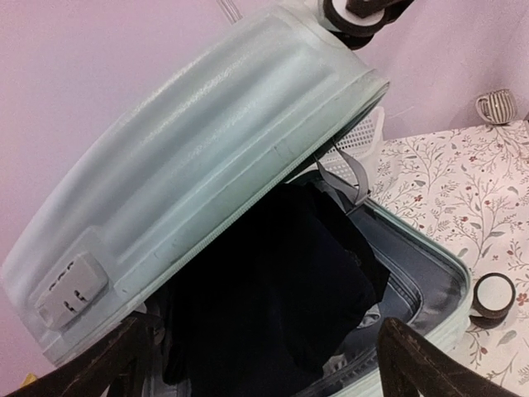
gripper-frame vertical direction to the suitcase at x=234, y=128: up
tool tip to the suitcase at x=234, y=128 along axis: 11.4 centimetres
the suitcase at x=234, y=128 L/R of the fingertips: left
